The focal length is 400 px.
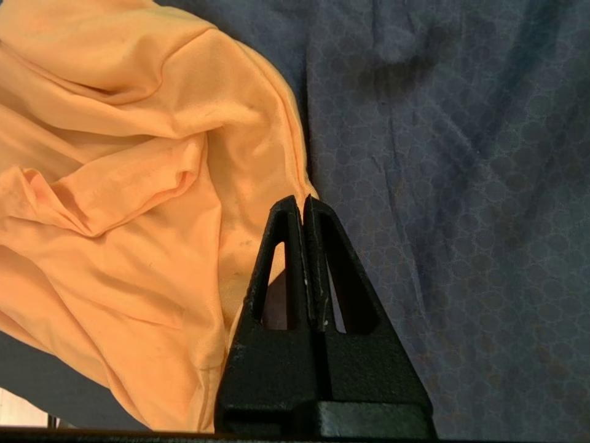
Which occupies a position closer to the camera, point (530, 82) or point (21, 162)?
point (530, 82)

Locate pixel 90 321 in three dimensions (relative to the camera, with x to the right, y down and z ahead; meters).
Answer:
(-0.113, 0.055, 0.209)

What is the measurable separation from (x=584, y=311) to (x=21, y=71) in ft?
0.965

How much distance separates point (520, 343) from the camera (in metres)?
0.165

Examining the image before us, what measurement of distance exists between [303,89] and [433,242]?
0.306 ft

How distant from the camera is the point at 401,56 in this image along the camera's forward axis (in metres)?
0.178

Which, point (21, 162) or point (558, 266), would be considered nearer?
point (558, 266)

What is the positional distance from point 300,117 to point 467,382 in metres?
0.135

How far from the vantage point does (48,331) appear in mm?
217

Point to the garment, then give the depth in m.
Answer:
(56, 185), 0.216 m

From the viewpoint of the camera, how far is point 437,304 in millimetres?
168

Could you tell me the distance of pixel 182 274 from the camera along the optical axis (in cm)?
19.0

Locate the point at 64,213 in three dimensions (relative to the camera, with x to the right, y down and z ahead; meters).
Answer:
(-0.128, -0.004, 0.210)

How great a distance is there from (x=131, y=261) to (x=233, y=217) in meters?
0.063

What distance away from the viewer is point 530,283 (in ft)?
0.536

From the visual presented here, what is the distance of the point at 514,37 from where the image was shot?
0.164 meters

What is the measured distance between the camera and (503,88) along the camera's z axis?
0.163 meters
